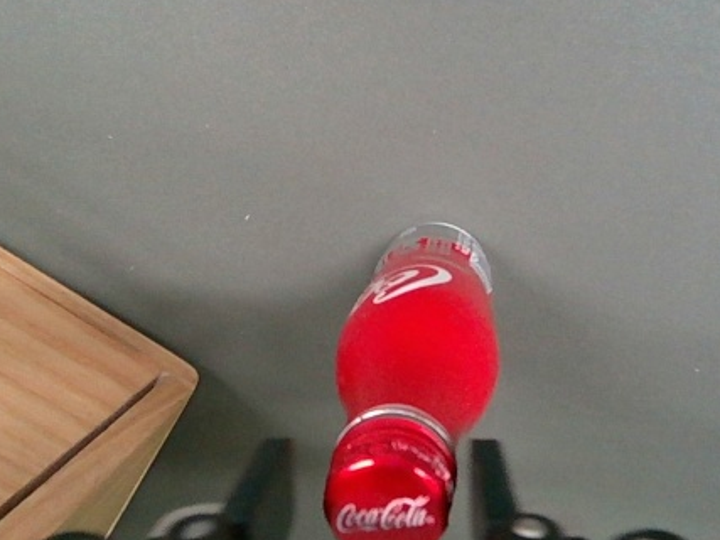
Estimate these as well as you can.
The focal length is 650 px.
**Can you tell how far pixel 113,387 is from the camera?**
Estimated at 28.8 centimetres.

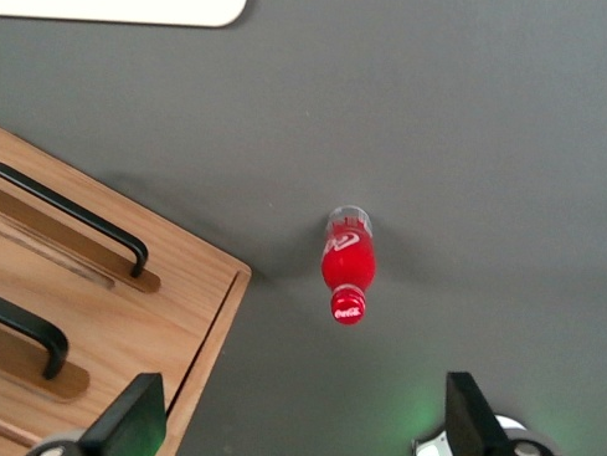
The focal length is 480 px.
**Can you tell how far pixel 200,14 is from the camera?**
Estimated at 47.6 centimetres.

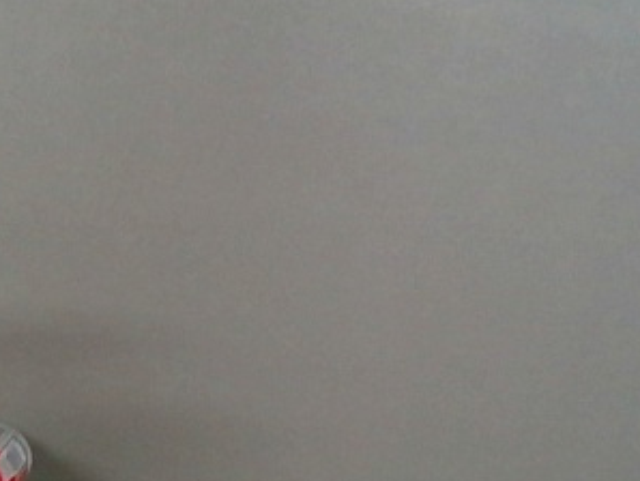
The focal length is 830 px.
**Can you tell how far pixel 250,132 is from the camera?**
Estimated at 54.0 centimetres.

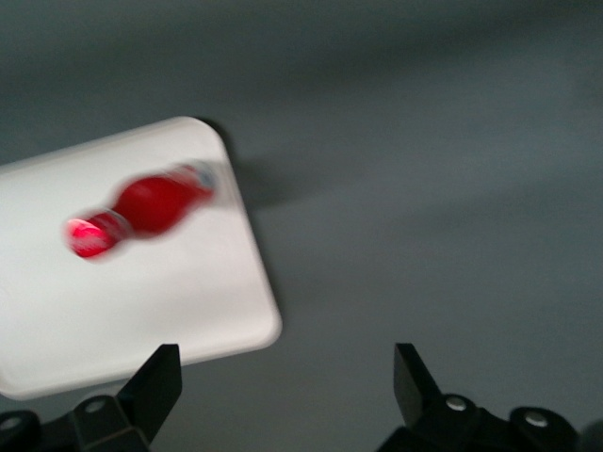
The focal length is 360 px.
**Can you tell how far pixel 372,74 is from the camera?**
Estimated at 34.8 centimetres.

